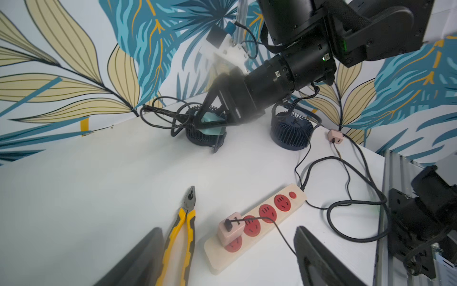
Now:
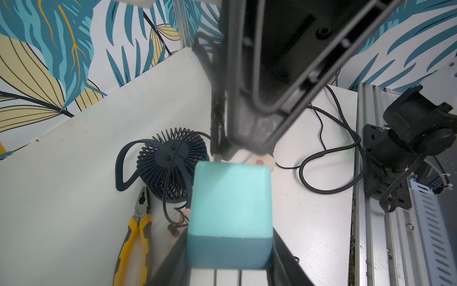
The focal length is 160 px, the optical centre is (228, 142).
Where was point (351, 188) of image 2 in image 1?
[375, 243]
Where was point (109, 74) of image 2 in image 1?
[173, 91]
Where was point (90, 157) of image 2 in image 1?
[150, 151]
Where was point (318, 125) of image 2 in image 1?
[345, 177]
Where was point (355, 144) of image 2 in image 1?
[381, 202]
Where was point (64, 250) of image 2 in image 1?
[123, 219]
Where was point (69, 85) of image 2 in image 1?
[145, 92]
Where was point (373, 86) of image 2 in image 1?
[400, 156]
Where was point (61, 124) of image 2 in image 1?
[129, 119]
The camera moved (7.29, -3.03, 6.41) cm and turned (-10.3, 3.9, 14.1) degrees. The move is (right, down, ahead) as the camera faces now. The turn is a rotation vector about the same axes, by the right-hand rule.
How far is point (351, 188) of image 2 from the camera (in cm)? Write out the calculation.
Same point in image 1: (375, 243)
Lens distortion: small, but non-square pixels can throw off triangulation
Depth ≈ 32.1 cm
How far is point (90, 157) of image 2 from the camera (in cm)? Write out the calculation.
Same point in image 1: (150, 151)
Lens distortion: small
With the camera's turn undone = (150, 151) rotated by (10.3, -3.9, -14.1) degrees = (138, 143)
Shift in x = 138 - 90 = 48 px
Pixels from centre = 138 - 228 = -90 px
Depth = (focal length × move right - pixels from centre × move ahead) / shift = (160 × 7.29 - (-90) × 6.41) / 48 = (1166.4 - (-576.9)) / 48 = 1743.3 / 48 = 36.3 cm
